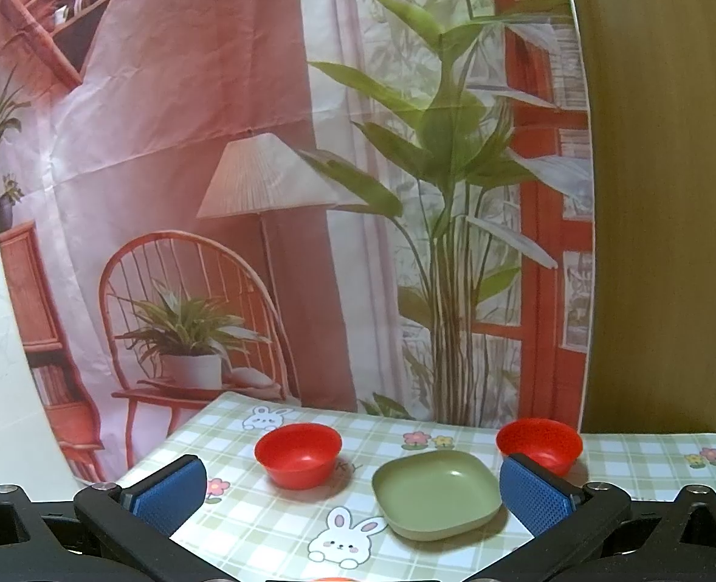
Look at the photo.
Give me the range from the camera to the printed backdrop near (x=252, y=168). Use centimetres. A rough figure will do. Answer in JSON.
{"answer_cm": 69}

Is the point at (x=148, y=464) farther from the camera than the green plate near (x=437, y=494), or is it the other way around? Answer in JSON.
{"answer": "point at (x=148, y=464)"}

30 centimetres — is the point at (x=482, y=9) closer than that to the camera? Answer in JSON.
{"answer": false}

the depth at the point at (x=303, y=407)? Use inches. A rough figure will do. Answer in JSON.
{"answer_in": 33}

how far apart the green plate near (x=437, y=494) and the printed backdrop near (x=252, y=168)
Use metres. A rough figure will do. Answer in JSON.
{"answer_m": 0.55}

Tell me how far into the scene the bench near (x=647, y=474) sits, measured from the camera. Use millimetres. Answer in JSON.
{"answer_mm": 493}

